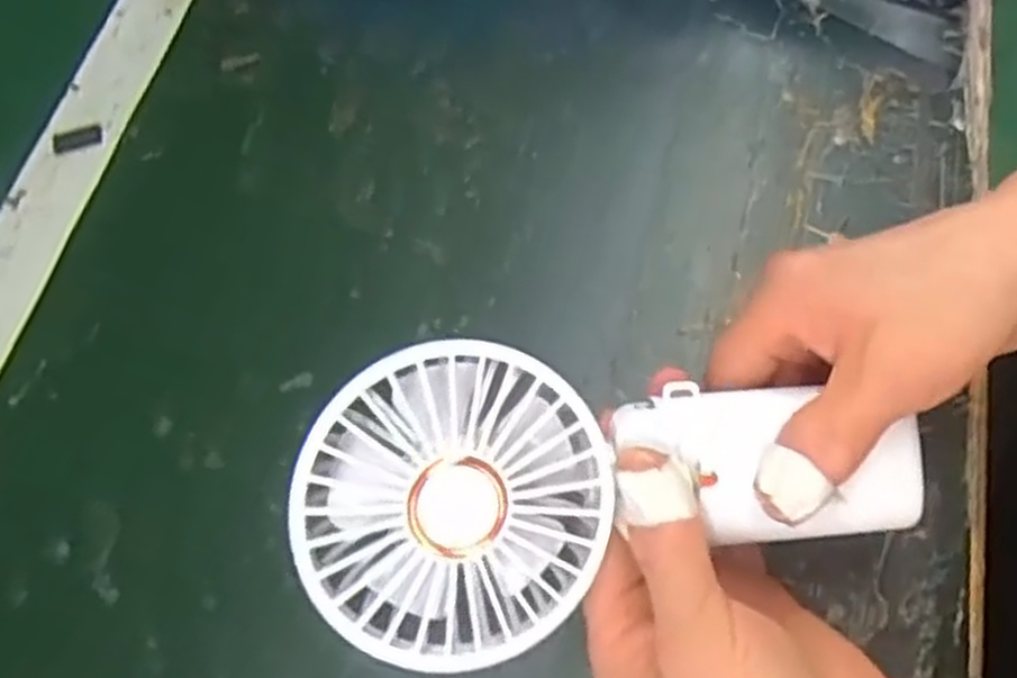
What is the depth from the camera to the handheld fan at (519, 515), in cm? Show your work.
Opposite edges: (321, 619), (912, 418)
Physical size across the line of sight ~ 18.6 cm
Size in the image = sqrt((912 - 321)**2 + (619 - 418)**2) = 624 px
Focal length ~ 880 px
Distance from the camera = focal length * physical size / size in the image = 880 * 18.6 / 624 = 26.2 cm
